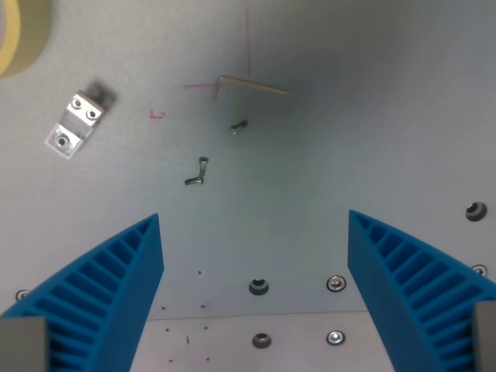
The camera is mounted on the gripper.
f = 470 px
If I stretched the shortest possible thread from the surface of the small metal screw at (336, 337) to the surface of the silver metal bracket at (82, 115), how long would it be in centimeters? 28 cm
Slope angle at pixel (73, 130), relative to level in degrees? 13°
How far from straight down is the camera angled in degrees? 22°
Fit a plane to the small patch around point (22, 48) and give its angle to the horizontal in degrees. 89°
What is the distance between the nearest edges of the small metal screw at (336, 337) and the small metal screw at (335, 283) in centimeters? 4 cm
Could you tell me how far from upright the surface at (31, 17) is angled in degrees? 0°
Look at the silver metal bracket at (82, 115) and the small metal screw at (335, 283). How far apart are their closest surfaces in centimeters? 24 cm
